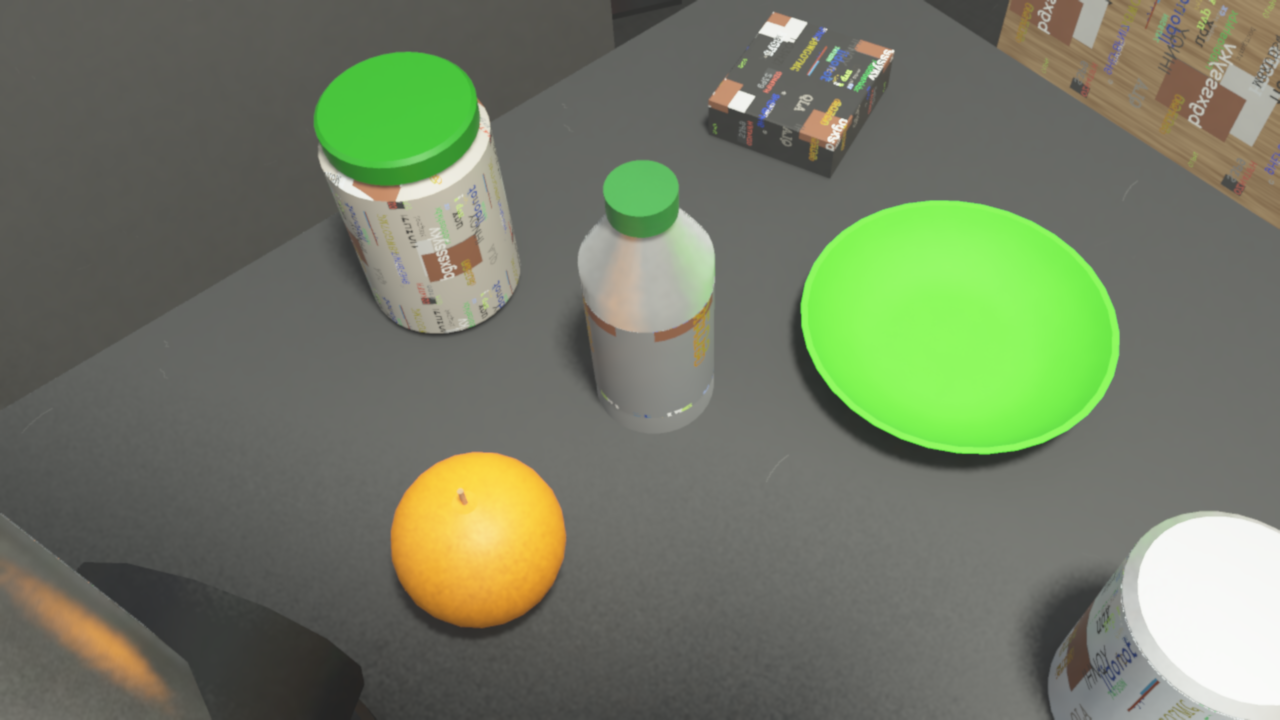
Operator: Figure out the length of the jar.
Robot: 5.5 inches
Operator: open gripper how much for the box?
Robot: 3.2 inches
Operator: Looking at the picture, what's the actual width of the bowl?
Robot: 5.9 inches
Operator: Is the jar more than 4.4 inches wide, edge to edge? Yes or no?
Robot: no
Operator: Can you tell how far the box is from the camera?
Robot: 25.1 inches
